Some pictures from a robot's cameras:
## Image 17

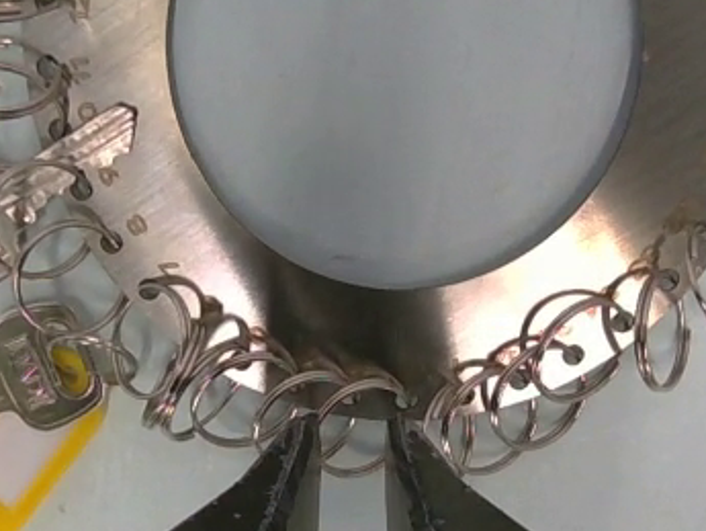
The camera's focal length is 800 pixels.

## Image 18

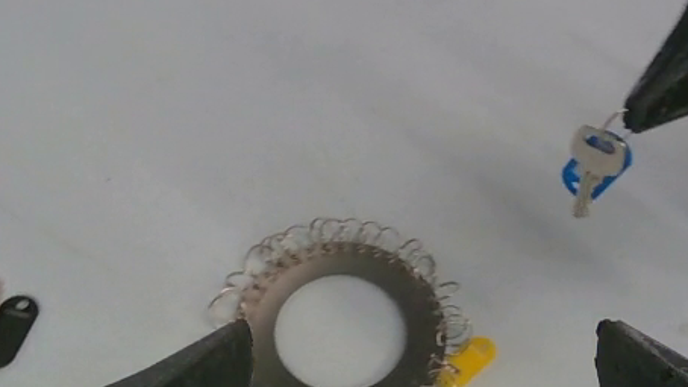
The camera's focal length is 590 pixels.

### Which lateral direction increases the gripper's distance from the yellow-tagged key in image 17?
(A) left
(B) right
(B)

